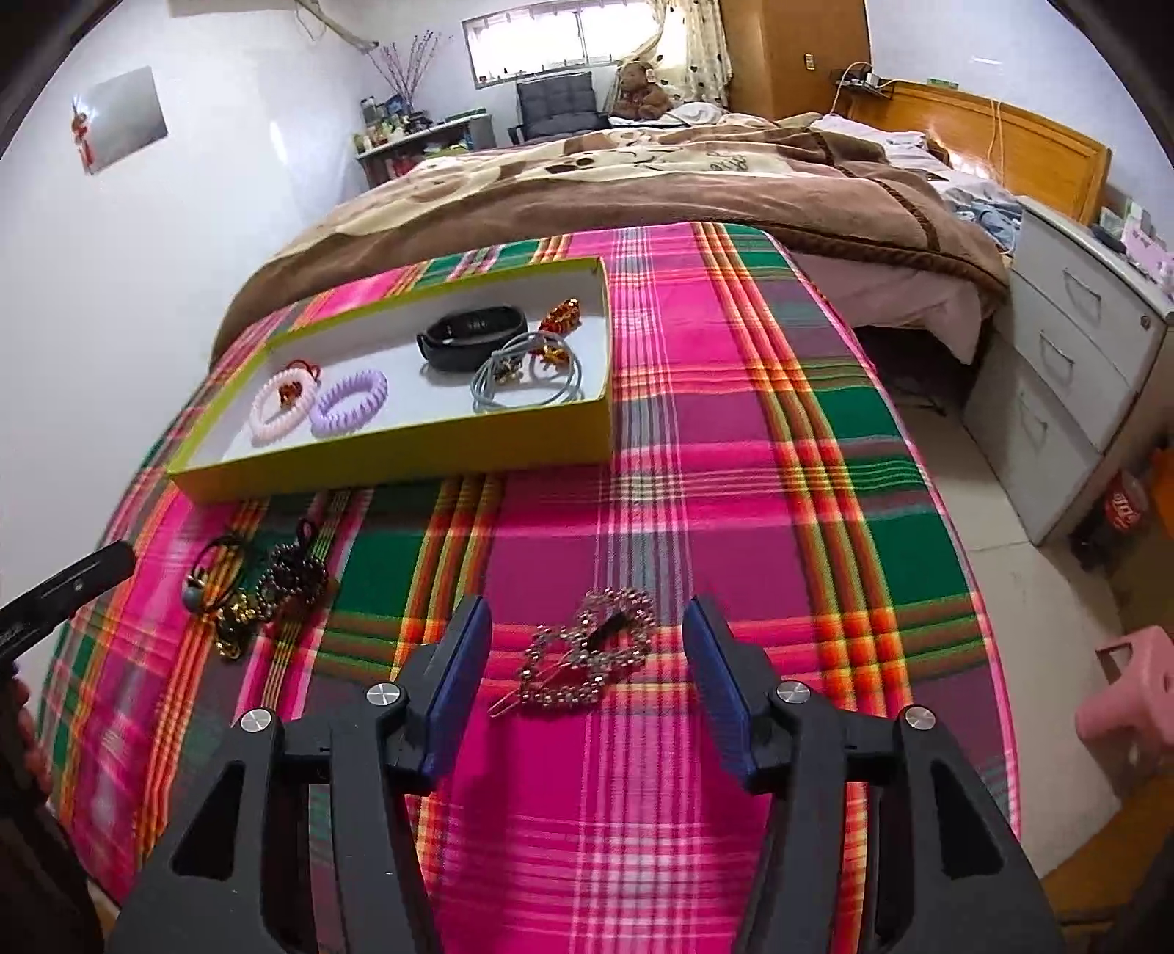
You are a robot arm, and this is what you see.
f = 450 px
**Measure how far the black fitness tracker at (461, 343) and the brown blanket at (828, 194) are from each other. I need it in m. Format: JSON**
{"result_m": 0.746}

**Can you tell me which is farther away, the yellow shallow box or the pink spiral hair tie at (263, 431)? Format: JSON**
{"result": "pink spiral hair tie"}

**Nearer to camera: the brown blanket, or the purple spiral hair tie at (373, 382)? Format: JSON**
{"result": "purple spiral hair tie"}

